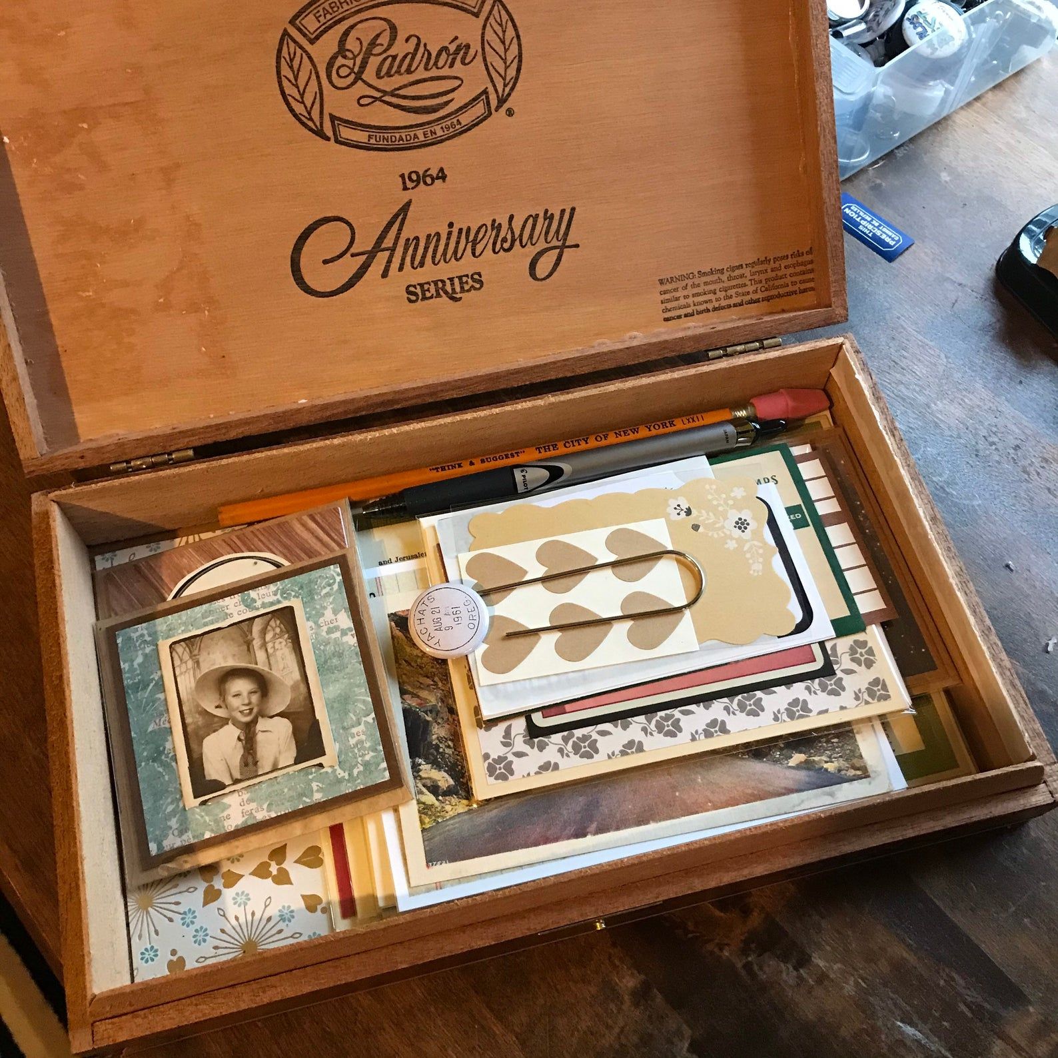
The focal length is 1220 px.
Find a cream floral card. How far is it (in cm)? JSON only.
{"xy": [681, 723], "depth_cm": 35.3}
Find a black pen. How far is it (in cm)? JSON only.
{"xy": [569, 470], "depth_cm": 38.5}
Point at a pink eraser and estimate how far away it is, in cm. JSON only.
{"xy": [791, 404], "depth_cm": 39.4}
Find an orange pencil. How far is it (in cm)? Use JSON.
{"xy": [468, 466], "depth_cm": 38.9}
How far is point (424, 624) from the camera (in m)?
0.355
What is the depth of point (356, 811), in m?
0.342
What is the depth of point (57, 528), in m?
0.355
